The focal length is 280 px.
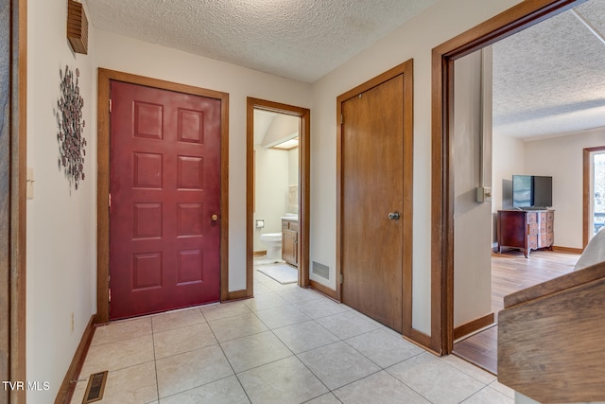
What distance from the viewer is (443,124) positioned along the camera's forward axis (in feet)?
6.60

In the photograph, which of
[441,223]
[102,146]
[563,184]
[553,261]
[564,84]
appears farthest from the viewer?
[563,184]

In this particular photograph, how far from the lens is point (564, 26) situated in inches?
93.4

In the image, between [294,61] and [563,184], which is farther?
[563,184]

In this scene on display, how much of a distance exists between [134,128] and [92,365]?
1889 mm

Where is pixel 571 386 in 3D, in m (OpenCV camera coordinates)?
(0.39, 0.26, 0.41)

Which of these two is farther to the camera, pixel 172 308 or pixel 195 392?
pixel 172 308

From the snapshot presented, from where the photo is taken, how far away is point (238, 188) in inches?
120

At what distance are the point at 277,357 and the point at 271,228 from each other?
3.62 meters

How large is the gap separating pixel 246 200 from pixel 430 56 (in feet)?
6.94

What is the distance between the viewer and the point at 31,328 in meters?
1.09

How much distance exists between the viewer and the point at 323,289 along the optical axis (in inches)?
128

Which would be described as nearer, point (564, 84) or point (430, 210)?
point (430, 210)

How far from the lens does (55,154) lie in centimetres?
144

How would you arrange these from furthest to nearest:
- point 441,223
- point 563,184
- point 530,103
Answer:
point 563,184 > point 530,103 > point 441,223

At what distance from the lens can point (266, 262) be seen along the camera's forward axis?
4809 mm

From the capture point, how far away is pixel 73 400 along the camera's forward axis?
1522 millimetres

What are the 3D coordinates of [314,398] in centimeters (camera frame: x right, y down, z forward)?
(6, 107, 155)

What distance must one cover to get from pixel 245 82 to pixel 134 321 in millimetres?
2564

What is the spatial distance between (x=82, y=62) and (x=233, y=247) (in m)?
1.96

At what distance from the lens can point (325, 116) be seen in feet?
10.8

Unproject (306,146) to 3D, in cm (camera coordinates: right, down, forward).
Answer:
(5, -68, 347)

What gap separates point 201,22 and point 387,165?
193 centimetres
